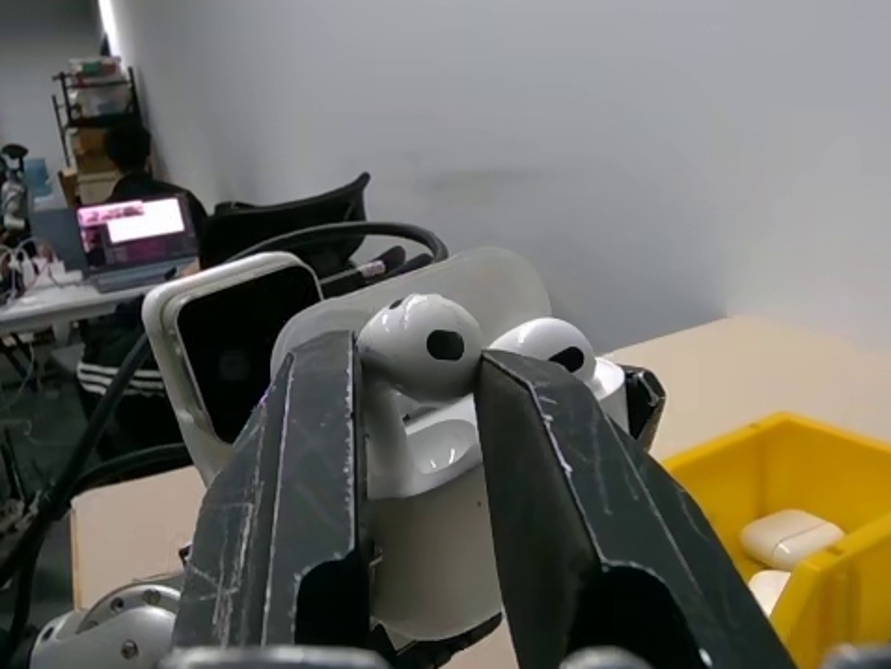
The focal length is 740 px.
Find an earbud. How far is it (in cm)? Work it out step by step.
Location: (550, 340)
Endpoints: (512, 329), (595, 358)
Size in pixels = √((595 − 512)² + (358 − 329)²) = 88 px
Real size ≈ 1.5 cm
Depth = focal length × real size ÷ size in pixels = 740 × 1.5 ÷ 88 = 12.6 cm
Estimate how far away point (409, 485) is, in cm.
11.1
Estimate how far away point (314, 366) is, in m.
0.086
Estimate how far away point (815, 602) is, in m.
0.309
